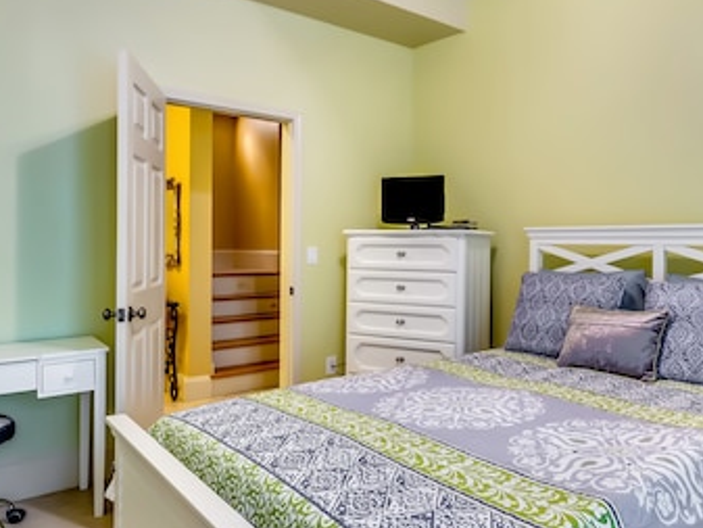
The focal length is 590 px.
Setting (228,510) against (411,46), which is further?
(411,46)

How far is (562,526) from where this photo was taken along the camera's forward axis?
1060 mm

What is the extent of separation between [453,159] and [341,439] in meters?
2.83

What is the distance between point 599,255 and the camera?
303 cm

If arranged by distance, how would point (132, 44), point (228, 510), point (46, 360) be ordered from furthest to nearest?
point (132, 44) → point (46, 360) → point (228, 510)

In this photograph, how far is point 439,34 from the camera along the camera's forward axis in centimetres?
404

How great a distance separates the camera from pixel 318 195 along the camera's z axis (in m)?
4.07

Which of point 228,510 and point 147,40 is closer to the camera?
point 228,510

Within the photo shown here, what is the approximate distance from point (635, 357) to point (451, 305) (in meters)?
1.30

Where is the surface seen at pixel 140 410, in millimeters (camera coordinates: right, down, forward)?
(-990, 715, 3184)

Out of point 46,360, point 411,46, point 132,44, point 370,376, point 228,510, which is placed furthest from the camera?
point 411,46

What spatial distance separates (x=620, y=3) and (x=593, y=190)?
1.02m

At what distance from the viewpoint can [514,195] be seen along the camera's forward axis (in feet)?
11.8

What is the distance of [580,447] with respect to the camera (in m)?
1.46

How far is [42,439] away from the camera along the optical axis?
3.30 m

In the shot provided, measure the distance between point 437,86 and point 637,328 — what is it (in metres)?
2.59

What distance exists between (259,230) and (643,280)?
4.43m

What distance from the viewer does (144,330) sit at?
126 inches

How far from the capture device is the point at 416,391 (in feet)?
6.96

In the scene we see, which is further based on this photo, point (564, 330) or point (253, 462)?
point (564, 330)

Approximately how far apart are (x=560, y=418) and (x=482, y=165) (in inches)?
94.6

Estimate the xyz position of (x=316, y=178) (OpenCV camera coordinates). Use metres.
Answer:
(-0.20, -0.57, 4.06)

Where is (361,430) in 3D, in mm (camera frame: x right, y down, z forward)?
(42, 466, 1680)
